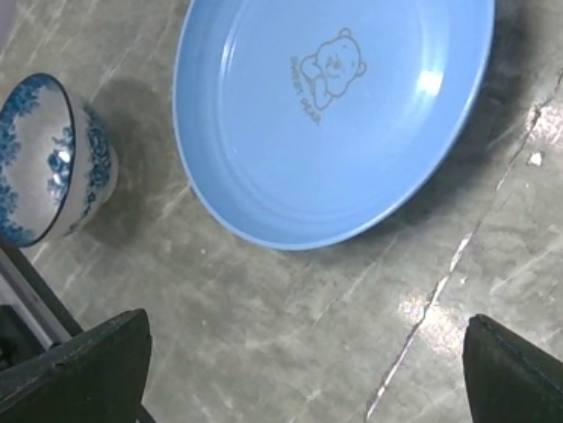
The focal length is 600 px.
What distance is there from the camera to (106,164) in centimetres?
41.1

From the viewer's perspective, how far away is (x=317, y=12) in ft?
1.09

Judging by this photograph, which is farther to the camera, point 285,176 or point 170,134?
point 170,134

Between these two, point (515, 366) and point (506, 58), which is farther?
point (506, 58)

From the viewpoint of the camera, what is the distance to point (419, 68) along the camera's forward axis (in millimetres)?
287

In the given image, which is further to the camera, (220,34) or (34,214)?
(34,214)

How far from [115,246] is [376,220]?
0.795 ft

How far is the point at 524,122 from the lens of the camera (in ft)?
0.83

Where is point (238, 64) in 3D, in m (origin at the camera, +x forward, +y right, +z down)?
(0.366, -0.025, -0.088)

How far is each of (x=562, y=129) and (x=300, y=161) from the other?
0.447ft

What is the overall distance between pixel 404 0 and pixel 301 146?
90 millimetres

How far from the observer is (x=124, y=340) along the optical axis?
0.432ft

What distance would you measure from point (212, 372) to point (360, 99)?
0.605 ft

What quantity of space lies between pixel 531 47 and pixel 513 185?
6.0cm

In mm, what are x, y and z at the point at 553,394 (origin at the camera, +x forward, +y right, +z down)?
(87, 42, 28)

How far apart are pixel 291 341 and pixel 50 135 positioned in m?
0.27

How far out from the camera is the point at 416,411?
0.886 ft

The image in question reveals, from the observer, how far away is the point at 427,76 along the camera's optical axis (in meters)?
0.28

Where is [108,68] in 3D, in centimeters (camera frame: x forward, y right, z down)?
(47.1, -13.1, -10.8)

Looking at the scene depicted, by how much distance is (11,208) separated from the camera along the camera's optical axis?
454 mm

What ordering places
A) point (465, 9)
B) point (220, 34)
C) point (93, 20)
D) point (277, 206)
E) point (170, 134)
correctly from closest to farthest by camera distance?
1. point (465, 9)
2. point (277, 206)
3. point (220, 34)
4. point (170, 134)
5. point (93, 20)

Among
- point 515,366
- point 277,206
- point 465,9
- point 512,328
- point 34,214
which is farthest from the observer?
point 34,214

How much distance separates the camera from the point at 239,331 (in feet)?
1.15
